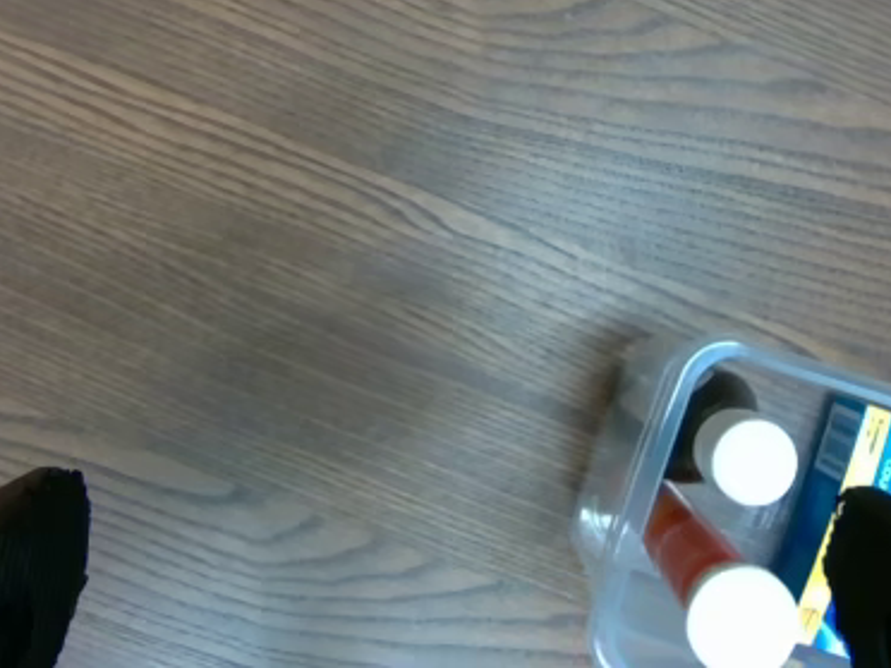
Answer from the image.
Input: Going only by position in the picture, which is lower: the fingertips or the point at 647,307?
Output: the fingertips
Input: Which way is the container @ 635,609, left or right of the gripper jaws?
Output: right
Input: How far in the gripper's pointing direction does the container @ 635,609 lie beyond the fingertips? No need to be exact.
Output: ~7 inches
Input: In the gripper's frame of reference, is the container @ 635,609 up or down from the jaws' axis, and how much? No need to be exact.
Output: down by 10 inches
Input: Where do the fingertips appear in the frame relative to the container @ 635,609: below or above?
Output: above
